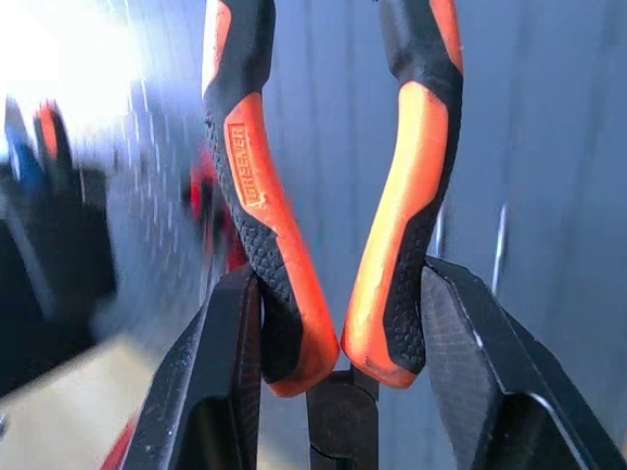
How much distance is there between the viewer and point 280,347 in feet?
0.275

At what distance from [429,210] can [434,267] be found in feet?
0.038

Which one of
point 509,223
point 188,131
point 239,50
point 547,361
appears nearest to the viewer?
point 547,361

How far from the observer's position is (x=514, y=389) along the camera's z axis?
0.199 feet

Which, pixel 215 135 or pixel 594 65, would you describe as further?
pixel 594 65

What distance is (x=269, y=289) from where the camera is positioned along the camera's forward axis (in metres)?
0.084

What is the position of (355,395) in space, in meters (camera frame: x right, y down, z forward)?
(0.009, 0.036, 0.094)

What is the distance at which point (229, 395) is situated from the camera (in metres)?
0.060

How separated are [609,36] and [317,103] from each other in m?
0.130

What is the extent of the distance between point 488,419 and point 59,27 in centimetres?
46.7

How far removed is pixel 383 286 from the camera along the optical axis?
0.279 feet

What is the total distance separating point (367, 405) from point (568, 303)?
133 mm

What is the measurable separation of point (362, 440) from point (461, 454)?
3.0 centimetres

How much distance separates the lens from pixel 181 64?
0.289 meters

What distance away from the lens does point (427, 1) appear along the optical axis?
8.5cm

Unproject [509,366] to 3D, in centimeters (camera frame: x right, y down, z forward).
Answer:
(2.9, 1.9, 6.4)

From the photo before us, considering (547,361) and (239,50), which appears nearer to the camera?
(547,361)

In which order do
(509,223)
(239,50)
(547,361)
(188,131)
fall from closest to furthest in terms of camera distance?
(547,361) → (239,50) → (509,223) → (188,131)

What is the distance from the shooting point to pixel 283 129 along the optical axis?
254mm

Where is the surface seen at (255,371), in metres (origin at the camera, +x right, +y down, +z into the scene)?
(-0.010, 0.025, 0.077)

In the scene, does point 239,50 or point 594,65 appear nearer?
point 239,50

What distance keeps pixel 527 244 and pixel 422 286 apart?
4.75 inches

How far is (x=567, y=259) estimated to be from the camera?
17.9 centimetres
